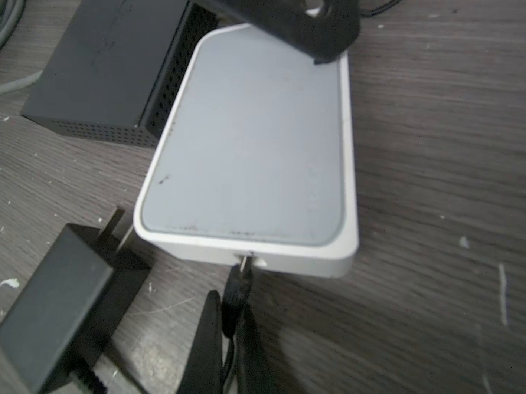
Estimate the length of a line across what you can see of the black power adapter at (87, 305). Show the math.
Physical size ≈ 4.3 cm
Edges: (26, 283), (121, 317)
Size in pixels = √((121 − 26)² + (317 − 283)²) = 101 px
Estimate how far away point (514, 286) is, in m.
0.077
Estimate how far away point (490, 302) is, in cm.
7.8
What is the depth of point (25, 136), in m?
0.190
